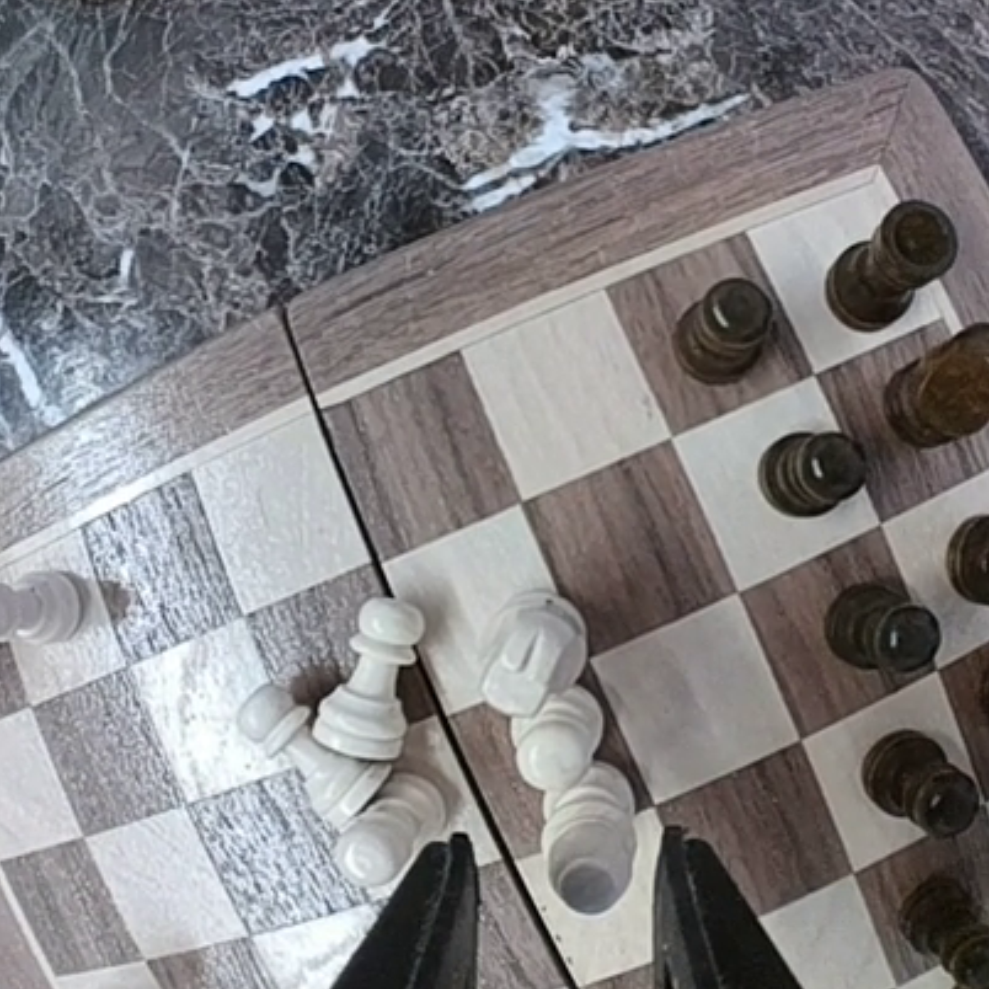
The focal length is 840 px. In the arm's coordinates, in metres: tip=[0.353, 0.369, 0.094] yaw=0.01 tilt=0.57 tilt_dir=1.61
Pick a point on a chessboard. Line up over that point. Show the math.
Chessboard: at (468, 424)
Spot straight below the gripper: (569, 826)
Gap right in the image ≈ -0.018 m
Gap up in the image ≈ 0.063 m
Image right, in the arm's axes = (cos(yaw), sin(yaw)) = (cos(0.01), sin(0.01)) = (1.000, 0.010)
Image up, in the arm's axes = (-sin(yaw), cos(yaw)) = (-0.010, 1.000)
Move = gap right × image right + gap up × image up = -0.018 × (1.000, 0.010) + 0.063 × (-0.010, 1.000) = (-0.019, 0.063) m
New position = tip + move = (0.353, 0.369) + (-0.019, 0.063) = (0.334, 0.432) m
Length of the move = √((-0.019)² + 0.063²) = 0.066 m
Already lined up (within 0.02 m)? 0.066 ≥ 0.02, so no
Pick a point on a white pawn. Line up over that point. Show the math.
White pawn: at (40, 606)
Spot straight below the gripper: (569, 826)
Gap right in the image ≈ -0.105 m
Gap up in the image ≈ 0.027 m
Image right, in the arm's axes = (cos(yaw), sin(yaw)) = (cos(0.01), sin(0.01)) = (1.000, 0.010)
Image up, in the arm's axes = (-sin(yaw), cos(yaw)) = (-0.010, 1.000)
Move = gap right × image right + gap up × image up = -0.105 × (1.000, 0.010) + 0.027 × (-0.010, 1.000) = (-0.105, 0.026) m
New position = tip + move = (0.353, 0.369) + (-0.105, 0.026) = (0.248, 0.395) m
Length of the move = √((-0.105)² + 0.026²) = 0.108 m
Already lined up (within 0.02 m)? 0.108 ≥ 0.02, so no
